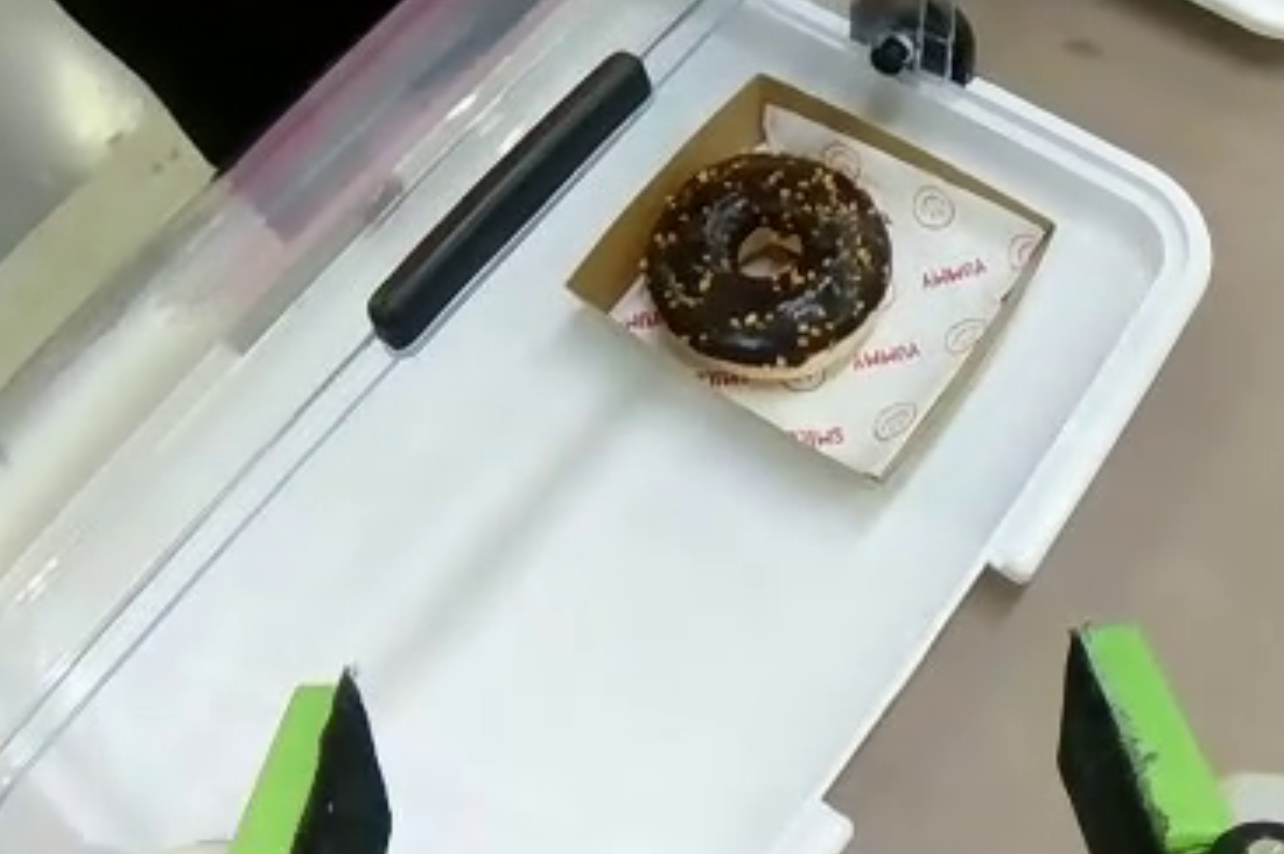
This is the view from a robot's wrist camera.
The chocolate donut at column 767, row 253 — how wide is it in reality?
9.3 cm
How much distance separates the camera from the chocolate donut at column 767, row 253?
48.1 cm
